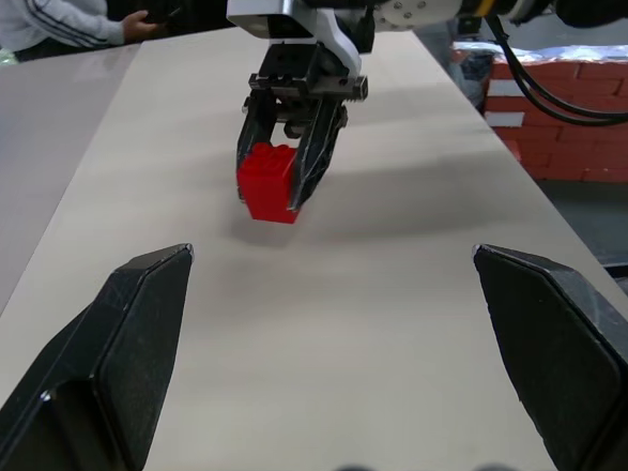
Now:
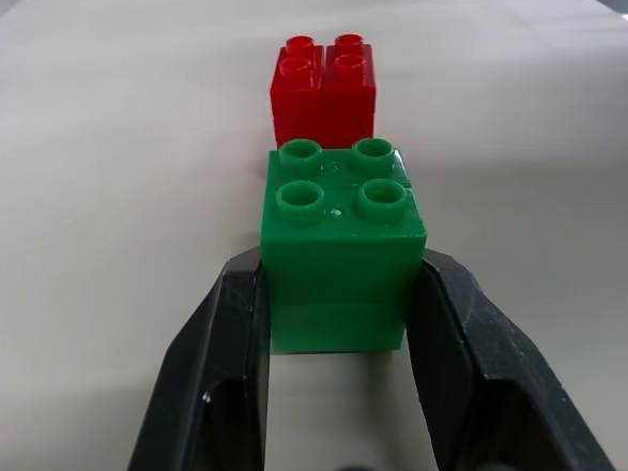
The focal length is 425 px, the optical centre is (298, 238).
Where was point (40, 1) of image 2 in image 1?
[114, 112]
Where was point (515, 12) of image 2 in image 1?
[426, 117]
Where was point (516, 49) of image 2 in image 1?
[419, 150]
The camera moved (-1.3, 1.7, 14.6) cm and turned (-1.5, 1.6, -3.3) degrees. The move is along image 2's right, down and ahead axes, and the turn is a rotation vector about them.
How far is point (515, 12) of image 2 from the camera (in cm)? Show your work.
In image 1: (426, 117)
Lens distortion: small
Corrected for the turn = (426, 117) rotated by (1.5, -1.6, 3.3) degrees = (421, 113)
Disparity in y = 113 - 12 = 101 px
Pixels from centre = 113 - 238 = -125 px
Depth = (focal length * move down - pixels from centre * move ahead) / disparity = (425 * 1.7 - (-125) * 14.6) / 101 = (722.5 - (-1825)) / 101 = 2547.5 / 101 = 25.2 cm
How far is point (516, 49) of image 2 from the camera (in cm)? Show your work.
In image 1: (419, 150)
Lens distortion: small
Corrected for the turn = (419, 150) rotated by (1.5, -1.6, 3.3) degrees = (412, 146)
Disparity in x = 412 - 516 = -104 px
Pixels from centre = 412 - 298 = 114 px
Depth = (focal length * move right - pixels from centre * move ahead) / disparity = (425 * (-1.3) - 114 * 14.6) / (-104) = (-552.5 - 1664.4) / (-104) = -2216.9 / (-104) = 21.3 cm
